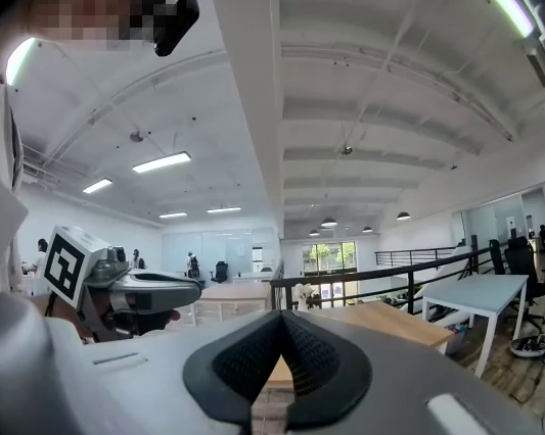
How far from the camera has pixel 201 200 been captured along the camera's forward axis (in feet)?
20.056

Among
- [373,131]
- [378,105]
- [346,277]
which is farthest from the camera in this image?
[373,131]

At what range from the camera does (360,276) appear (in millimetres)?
1337

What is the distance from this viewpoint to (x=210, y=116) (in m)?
2.497

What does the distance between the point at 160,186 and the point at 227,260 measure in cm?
362.9

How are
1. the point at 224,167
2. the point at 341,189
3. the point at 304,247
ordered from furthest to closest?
the point at 304,247, the point at 341,189, the point at 224,167

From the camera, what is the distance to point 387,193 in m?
5.843

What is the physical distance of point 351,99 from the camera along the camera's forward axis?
2.142 meters

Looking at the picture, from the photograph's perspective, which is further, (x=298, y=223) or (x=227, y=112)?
(x=298, y=223)

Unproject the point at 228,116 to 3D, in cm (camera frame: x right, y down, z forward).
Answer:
(-81.1, -183.8, 255.4)

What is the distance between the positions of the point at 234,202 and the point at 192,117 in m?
3.996

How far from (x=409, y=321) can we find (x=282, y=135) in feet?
11.938

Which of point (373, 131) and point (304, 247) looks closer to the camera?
point (373, 131)

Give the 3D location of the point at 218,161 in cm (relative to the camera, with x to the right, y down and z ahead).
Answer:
(-142.1, -146.8, 389.6)

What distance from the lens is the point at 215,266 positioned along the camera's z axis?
5.687 m

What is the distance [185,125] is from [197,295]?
342.8 cm

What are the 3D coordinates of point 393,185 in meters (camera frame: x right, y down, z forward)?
(4.582, -1.327, 4.938)

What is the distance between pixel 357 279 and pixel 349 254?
5.878 metres

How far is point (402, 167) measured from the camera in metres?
4.080

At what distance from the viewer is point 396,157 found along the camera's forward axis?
366.4 centimetres

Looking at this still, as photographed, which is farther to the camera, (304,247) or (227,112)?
(304,247)

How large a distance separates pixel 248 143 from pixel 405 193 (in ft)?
21.435

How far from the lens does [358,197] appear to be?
6.071 m
